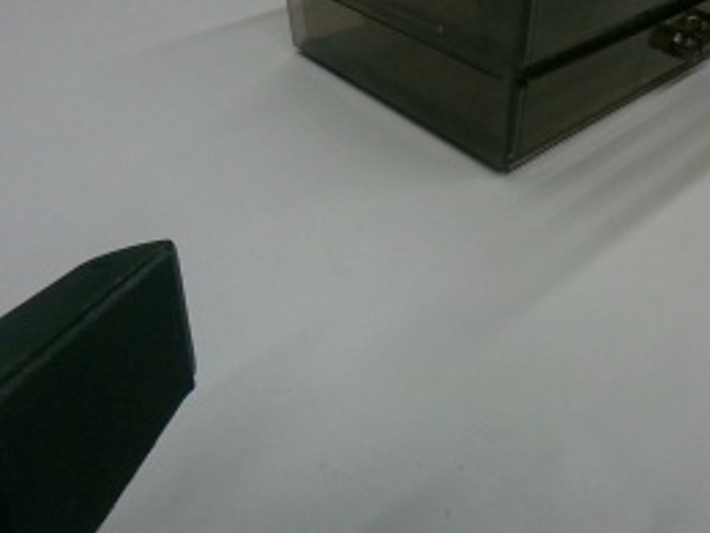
Prompt: The drawer box at (544, 36) — depth?
[1] 9.4 cm
[2] 33.1 cm
[3] 5.0 cm
[4] 17.7 cm
Response: [4] 17.7 cm

Prompt: Checking: how far is the spot at pixel (460, 455) from my camera right now?
[1] 24.9 cm
[2] 13.0 cm
Response: [2] 13.0 cm

Prompt: I need to know which of the spot at pixel (45, 307) and the spot at pixel (383, 189) is farther from the camera.
[1] the spot at pixel (45, 307)
[2] the spot at pixel (383, 189)
Response: [2] the spot at pixel (383, 189)

Prompt: What's the distance to the spot at pixel (705, 187) from the camera position?
[1] 19.2 cm
[2] 10.6 cm
Response: [1] 19.2 cm

Prompt: whats closer to the camera the spot at pixel (121, 143) or the spot at pixel (217, 427)
[1] the spot at pixel (121, 143)
[2] the spot at pixel (217, 427)
Response: [2] the spot at pixel (217, 427)

Prompt: does the camera sit more than 40 cm from the spot at pixel (634, 6)
[1] Yes
[2] No
Response: [2] No

